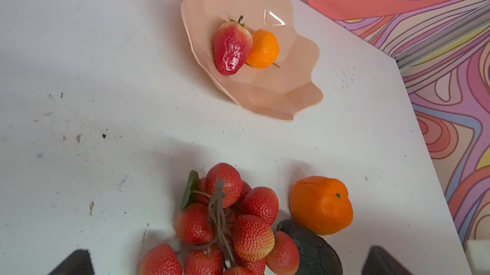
Q: Between the fruit bowl and the dark avocado, which is nearer the lens?
A: The dark avocado
Q: How wide do my fingers need to spread to hold the yellow-orange gourd at column 320, row 203? Round it.
A: 8 cm
Q: Tell me the distance between the camera and the yellow-orange gourd at column 320, row 203. Round it.
A: 36 cm
